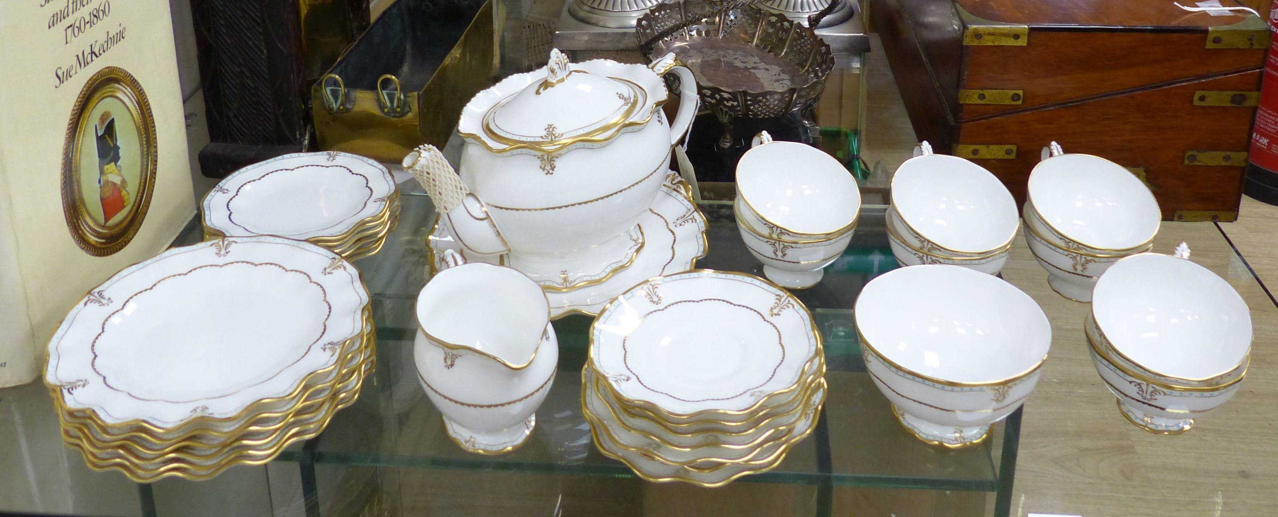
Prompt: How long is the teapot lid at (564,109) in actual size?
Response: around 11.0 cm

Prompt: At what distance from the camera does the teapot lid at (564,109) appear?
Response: around 95.8 cm

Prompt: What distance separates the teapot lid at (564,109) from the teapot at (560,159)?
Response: around 3.6 cm

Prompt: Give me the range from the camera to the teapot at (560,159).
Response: around 94.7 cm

